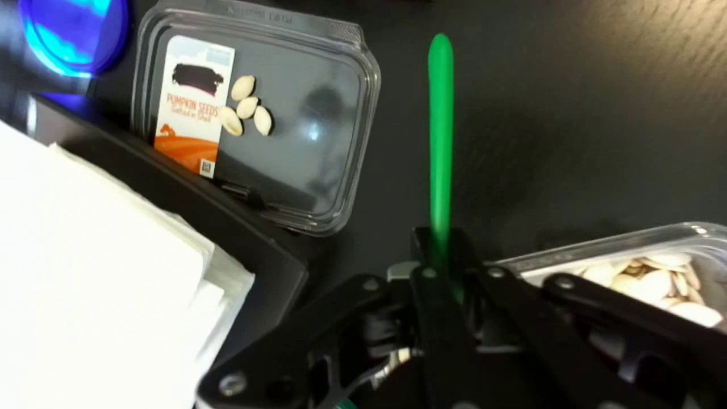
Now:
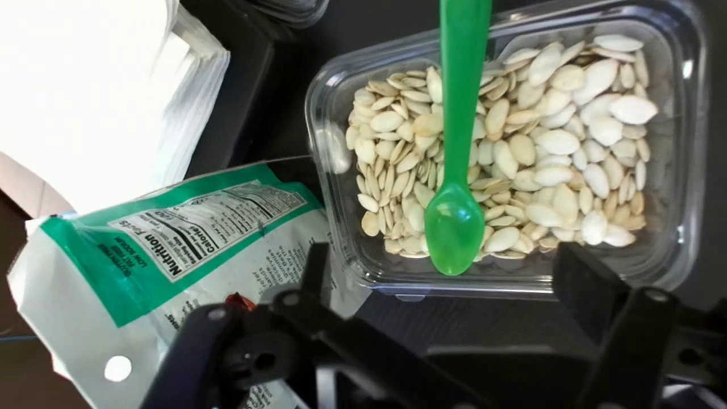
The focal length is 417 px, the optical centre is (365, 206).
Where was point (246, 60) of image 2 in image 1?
[271, 279]
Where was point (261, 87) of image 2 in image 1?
[292, 307]
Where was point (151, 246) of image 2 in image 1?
out of view
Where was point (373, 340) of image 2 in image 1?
on the gripper
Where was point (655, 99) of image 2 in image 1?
[714, 303]
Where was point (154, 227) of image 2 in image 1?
out of view
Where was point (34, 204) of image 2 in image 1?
out of view
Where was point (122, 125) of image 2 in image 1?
[140, 379]
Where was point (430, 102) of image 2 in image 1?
hidden
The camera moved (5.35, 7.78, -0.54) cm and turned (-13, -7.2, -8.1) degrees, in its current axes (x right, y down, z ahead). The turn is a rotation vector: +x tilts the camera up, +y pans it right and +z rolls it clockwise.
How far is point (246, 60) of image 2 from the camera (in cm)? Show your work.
In image 1: (271, 279)
Lens distortion: small
Without the rotation = (271, 279) rotated by (13, 7.2, 8.1) degrees = (323, 173)
Parallax in y = 173 - 60 = 113 px
Pixels from centre = 173 - 206 = -33 px
Depth = (focal length × move down - pixels from centre × move ahead) / parallax = (417 × 7.78 - (-33) × (-0.54)) / 113 = (3244.26 - 17.82) / 113 = 3226.44 / 113 = 28.6 cm
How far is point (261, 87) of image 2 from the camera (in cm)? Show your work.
In image 1: (292, 307)
Lens distortion: small
Without the rotation = (292, 307) rotated by (13, 7.2, 8.1) degrees = (340, 203)
Parallax in y = 203 - 87 = 116 px
Pixels from centre = 203 - 206 = -3 px
Depth = (focal length × move down - pixels from centre × move ahead) / parallax = (417 × 7.78 - (-3) × (-0.54)) / 116 = (3244.26 - 1.62) / 116 = 3242.64 / 116 = 28.0 cm
